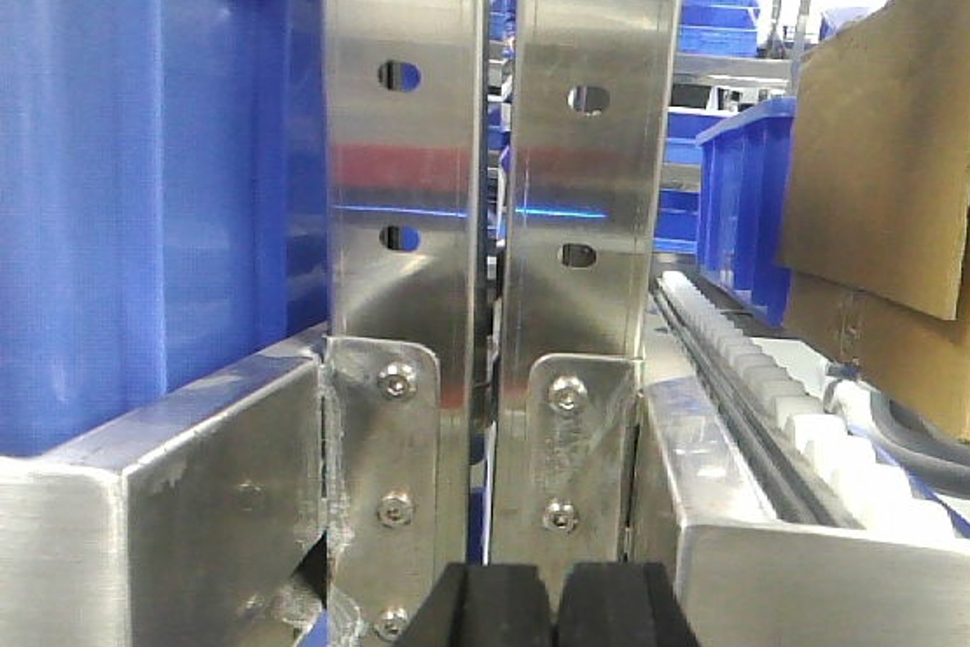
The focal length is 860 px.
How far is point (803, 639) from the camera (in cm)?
17.1
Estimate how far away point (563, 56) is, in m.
0.250
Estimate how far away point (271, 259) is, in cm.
30.8
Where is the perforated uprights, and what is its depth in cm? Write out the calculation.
Position in the image: (577, 187)
Endpoints: (500, 290), (646, 300)
Apparent size = sqrt((646 - 500)^2 + (300 - 290)^2) = 146 px
Real size: about 4.7 cm
Depth = focal length * real size / apparent size = 860 * 4.7 / 146 = 27.7 cm
